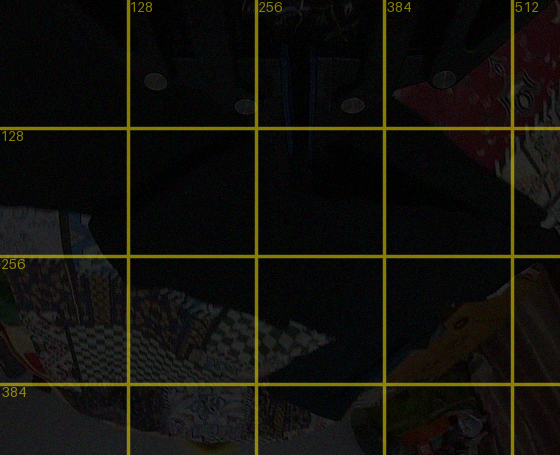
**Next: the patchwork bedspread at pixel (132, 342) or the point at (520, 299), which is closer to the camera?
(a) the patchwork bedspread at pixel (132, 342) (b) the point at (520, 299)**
a

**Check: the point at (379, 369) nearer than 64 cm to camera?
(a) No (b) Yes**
b

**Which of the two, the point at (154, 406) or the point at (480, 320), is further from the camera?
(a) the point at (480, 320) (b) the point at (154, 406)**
a

